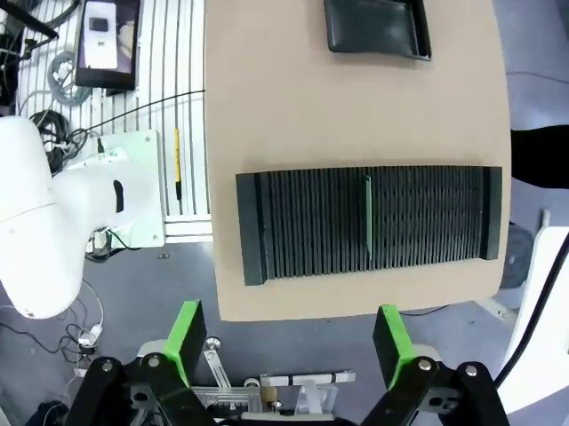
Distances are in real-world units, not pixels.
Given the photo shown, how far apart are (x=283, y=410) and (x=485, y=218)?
1659 mm

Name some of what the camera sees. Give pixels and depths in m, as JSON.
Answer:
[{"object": "long black slotted rack", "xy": [293, 222], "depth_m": 0.510}]

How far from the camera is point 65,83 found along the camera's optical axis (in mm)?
570

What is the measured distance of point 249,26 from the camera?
46.7 centimetres

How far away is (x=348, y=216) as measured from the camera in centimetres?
51.6

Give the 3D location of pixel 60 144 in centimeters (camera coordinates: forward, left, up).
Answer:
(58.1, 50.7, 17.7)

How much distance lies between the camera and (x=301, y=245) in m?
0.519

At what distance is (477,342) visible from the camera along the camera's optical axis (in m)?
1.657

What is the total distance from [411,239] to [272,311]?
10.95 inches

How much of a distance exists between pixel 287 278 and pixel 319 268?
60mm

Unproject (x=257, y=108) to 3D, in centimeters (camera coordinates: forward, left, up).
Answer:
(49.5, 4.3, 18.5)

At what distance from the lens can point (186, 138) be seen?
0.622 meters

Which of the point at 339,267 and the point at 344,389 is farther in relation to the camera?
the point at 344,389

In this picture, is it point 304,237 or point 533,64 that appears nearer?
point 304,237

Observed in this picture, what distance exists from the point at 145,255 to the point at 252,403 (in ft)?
3.125

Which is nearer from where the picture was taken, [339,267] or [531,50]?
[339,267]

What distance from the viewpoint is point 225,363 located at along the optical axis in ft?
5.205

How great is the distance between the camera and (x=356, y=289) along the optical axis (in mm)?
561
